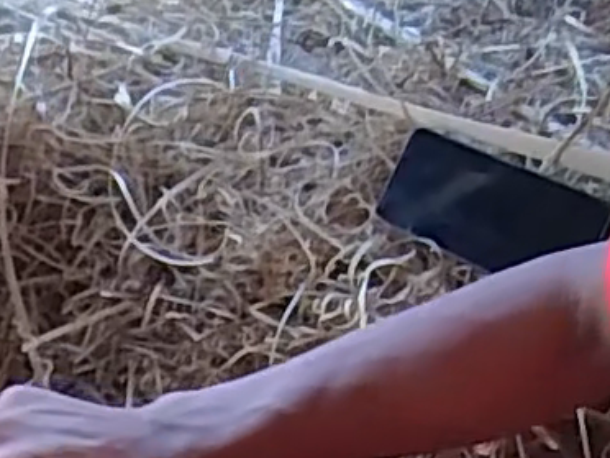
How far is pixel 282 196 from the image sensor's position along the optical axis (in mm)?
820

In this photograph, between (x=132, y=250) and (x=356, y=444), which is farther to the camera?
(x=132, y=250)

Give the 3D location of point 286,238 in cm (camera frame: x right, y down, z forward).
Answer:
(-1.4, 0.8, 78.9)

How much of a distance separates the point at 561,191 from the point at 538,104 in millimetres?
151

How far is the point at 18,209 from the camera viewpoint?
885 millimetres

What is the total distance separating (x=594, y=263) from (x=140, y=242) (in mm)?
419

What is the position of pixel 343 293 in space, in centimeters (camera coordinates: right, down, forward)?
(2.8, 4.6, 75.0)

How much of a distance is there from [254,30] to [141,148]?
0.220 m

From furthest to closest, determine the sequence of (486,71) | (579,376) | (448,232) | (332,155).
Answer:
(486,71) > (332,155) > (448,232) > (579,376)

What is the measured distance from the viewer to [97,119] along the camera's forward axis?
2.915 feet

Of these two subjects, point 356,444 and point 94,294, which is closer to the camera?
point 356,444

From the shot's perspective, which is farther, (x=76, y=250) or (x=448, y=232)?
(x=76, y=250)

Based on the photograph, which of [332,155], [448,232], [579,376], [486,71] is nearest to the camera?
[579,376]

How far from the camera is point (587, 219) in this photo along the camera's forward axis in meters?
0.712

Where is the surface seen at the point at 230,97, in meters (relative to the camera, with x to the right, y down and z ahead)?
(-0.062, -0.109, 0.877)

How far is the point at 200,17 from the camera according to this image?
39.18 inches

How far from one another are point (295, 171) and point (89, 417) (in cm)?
39.4

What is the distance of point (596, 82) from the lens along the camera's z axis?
888 mm

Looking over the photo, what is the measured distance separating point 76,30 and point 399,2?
33.1cm

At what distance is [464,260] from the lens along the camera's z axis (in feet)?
2.462

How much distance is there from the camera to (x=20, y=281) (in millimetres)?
851

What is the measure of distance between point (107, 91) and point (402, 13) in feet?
1.058

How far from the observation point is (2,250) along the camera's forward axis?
2.795 feet
